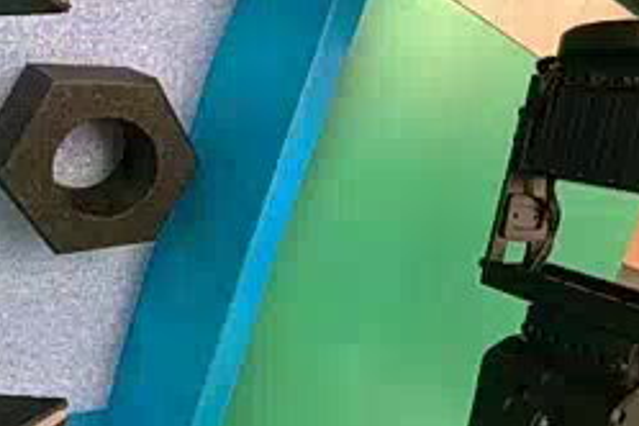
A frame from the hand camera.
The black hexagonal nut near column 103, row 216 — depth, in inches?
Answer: Approximately 11.5 in.
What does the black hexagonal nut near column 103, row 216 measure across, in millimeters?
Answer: My estimate is 96 mm.
